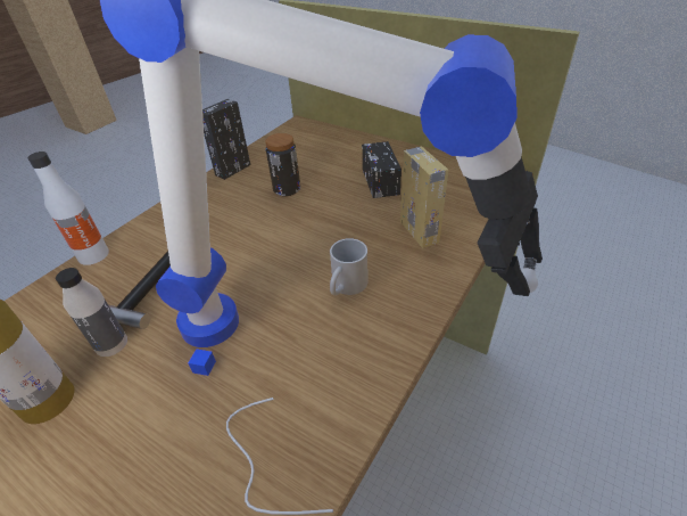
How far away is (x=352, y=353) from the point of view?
70.9 centimetres

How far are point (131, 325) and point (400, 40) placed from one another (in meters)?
0.641

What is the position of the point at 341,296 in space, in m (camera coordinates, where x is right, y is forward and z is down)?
(-0.003, 0.803, 0.071)

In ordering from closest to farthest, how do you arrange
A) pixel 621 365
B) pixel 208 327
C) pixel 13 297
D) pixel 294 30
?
1. pixel 294 30
2. pixel 208 327
3. pixel 13 297
4. pixel 621 365

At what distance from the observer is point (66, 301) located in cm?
64.9

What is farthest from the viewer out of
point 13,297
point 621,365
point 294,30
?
point 621,365

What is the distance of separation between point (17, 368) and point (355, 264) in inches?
19.59

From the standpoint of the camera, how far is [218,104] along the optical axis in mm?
1051

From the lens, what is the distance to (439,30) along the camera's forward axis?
3.286ft

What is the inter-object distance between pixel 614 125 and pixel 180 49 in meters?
2.607

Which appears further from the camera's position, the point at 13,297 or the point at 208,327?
the point at 13,297

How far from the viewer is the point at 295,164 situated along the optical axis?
3.314 feet

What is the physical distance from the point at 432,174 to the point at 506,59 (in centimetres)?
41.9

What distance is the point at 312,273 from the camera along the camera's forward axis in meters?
0.851

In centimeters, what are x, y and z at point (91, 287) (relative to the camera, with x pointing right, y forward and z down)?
(-37.9, 66.6, 4.5)

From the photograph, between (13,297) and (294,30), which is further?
(13,297)

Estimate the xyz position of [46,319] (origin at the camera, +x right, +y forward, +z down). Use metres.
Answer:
(-0.534, 0.796, 0.110)

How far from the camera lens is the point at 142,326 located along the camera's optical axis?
760 millimetres

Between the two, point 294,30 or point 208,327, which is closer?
point 294,30

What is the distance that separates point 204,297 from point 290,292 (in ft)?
0.635

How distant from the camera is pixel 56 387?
639 mm

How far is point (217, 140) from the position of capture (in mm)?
1057

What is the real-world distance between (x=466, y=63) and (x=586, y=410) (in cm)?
141.6
